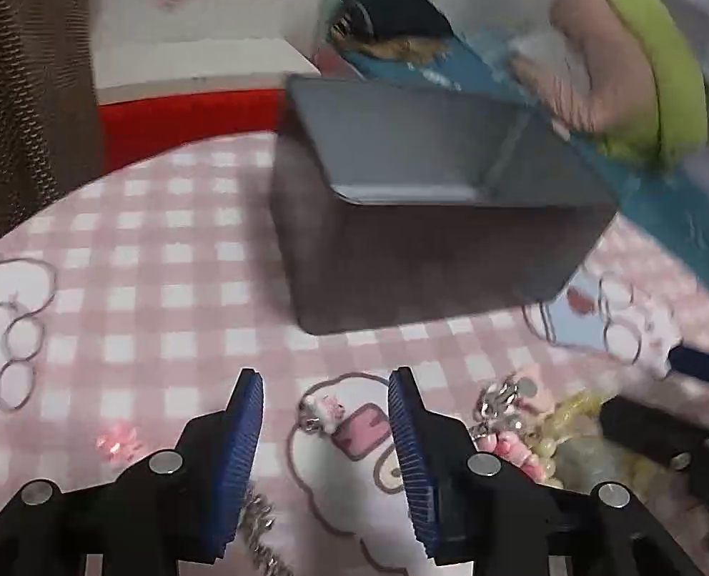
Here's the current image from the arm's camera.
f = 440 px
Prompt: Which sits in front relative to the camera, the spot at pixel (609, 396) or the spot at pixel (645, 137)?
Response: The spot at pixel (609, 396) sits closer.

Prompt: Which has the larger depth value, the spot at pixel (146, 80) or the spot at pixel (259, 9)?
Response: the spot at pixel (259, 9)

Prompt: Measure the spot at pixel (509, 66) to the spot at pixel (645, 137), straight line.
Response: Estimated: 54.1 cm.

